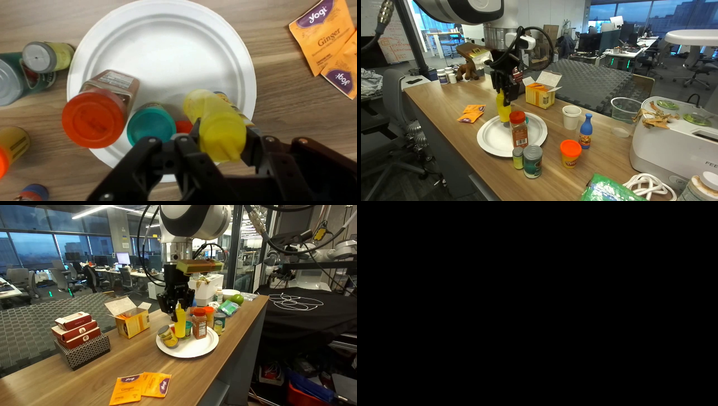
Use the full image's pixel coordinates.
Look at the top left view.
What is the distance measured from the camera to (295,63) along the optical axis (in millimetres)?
256

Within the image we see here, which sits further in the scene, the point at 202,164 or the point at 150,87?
the point at 150,87

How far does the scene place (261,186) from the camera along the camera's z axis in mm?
90

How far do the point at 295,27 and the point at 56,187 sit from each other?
368 mm

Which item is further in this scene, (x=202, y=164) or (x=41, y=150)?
(x=41, y=150)

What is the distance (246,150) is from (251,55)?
0.14 metres

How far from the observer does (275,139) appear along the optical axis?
128 millimetres

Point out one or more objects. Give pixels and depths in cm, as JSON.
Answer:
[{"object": "teal-lidded tub", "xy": [151, 126], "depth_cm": 20.9}]

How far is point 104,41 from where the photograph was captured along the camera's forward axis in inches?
8.54

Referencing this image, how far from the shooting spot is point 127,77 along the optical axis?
0.727ft

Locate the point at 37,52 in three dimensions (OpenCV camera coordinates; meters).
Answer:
(-0.126, -0.043, 0.181)

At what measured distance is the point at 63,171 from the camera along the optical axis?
0.28 meters

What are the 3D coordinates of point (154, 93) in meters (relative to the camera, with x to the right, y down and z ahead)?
(-0.032, -0.010, 0.252)

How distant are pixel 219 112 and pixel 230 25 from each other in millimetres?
123

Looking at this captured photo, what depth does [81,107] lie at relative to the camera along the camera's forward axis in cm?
14.1

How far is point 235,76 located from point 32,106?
0.811 ft

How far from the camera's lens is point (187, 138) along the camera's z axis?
0.421 feet
